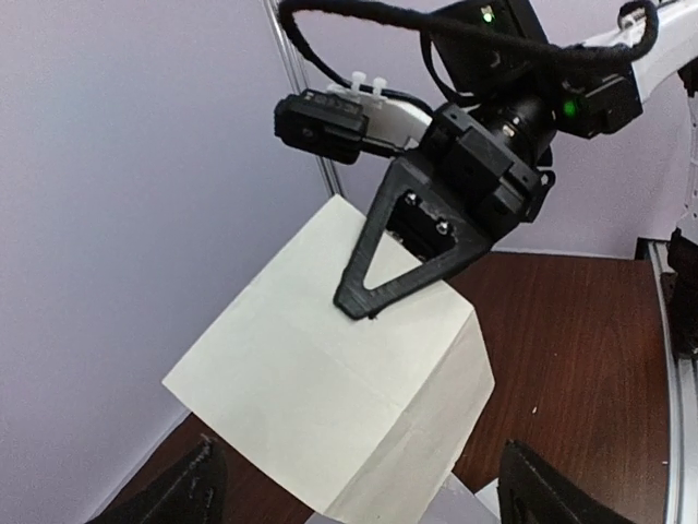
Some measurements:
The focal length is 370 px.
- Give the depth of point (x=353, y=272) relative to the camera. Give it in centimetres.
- 17.2 cm
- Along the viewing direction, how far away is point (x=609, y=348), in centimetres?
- 43.8 cm
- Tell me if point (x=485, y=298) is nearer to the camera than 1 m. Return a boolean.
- true
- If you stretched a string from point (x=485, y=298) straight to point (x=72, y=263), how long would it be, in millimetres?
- 677 mm
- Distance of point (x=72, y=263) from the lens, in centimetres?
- 43.2 cm
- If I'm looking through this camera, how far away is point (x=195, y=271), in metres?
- 0.619 m
